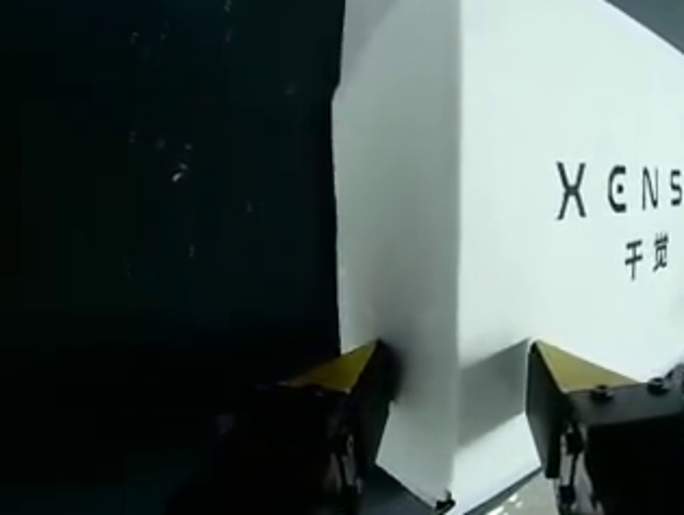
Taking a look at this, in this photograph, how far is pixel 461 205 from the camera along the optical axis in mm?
93

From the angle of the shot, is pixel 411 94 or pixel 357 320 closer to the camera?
pixel 411 94

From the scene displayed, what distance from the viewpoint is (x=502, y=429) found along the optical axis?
11.2 centimetres

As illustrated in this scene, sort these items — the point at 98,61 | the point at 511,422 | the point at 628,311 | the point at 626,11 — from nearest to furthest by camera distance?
the point at 98,61
the point at 511,422
the point at 628,311
the point at 626,11

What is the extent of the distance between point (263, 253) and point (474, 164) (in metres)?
0.056

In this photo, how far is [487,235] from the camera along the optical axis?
98mm

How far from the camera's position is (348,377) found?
3.80 inches

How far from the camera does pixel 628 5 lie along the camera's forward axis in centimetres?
18.4

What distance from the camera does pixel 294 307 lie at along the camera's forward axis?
0.122 m

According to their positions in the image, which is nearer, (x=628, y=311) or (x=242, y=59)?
(x=242, y=59)

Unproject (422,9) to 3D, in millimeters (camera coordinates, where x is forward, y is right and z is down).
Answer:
(91, 16, -55)

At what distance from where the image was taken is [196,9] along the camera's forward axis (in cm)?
9.5

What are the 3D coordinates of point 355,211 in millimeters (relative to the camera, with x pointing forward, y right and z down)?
(117, 3, -12)

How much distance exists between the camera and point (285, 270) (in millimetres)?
119

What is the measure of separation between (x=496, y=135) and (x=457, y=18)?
0.091ft

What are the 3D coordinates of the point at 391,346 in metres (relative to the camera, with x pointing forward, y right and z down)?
(0.113, 0.012, 0.022)

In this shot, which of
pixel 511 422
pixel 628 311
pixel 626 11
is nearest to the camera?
pixel 511 422

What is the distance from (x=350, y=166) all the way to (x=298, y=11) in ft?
0.143

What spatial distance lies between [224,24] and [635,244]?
0.481ft

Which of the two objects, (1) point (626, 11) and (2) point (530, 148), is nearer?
(2) point (530, 148)

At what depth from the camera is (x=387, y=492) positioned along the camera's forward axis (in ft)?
0.489

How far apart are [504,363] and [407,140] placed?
6.0 cm

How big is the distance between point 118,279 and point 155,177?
0.025 metres
